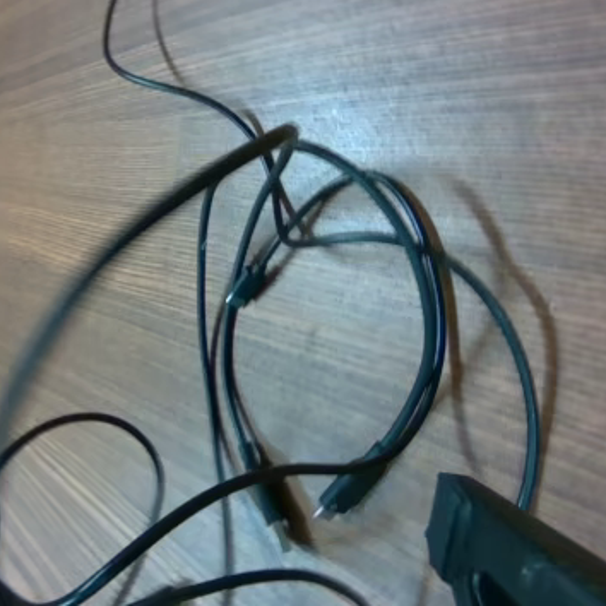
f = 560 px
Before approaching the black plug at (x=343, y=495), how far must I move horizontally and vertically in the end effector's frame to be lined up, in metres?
Go 0.048 metres right and 0.093 metres down.
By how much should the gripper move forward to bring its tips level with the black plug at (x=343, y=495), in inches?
That'd be 3.8 inches.
